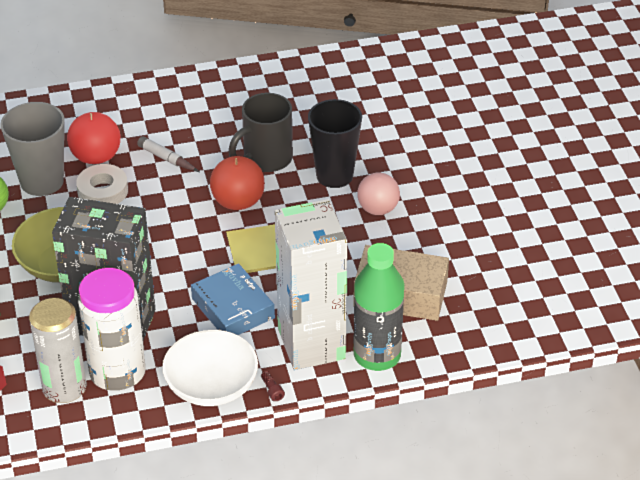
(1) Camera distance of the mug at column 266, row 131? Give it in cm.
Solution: 223 cm
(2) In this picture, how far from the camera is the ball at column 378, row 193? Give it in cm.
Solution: 218 cm
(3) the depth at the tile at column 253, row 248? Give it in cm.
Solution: 217 cm
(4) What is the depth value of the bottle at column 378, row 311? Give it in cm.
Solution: 195 cm
